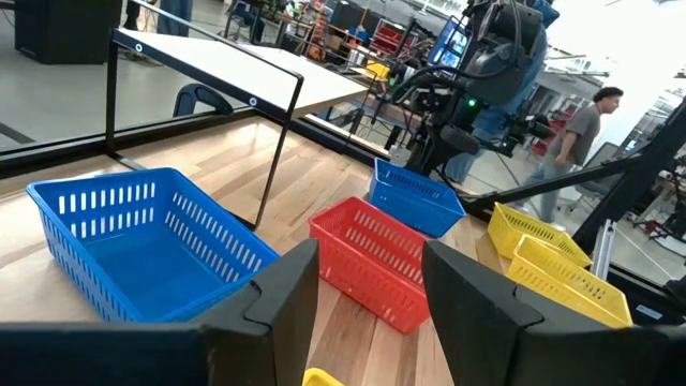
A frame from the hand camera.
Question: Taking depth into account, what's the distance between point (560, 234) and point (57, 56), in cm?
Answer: 351.4 cm.

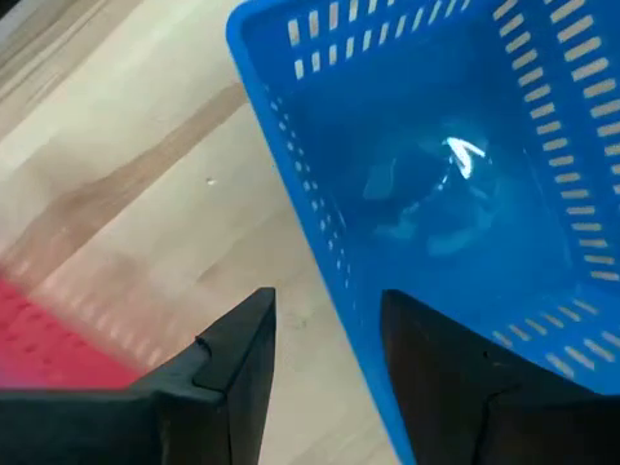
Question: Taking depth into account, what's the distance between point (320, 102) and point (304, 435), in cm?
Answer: 14.8 cm.

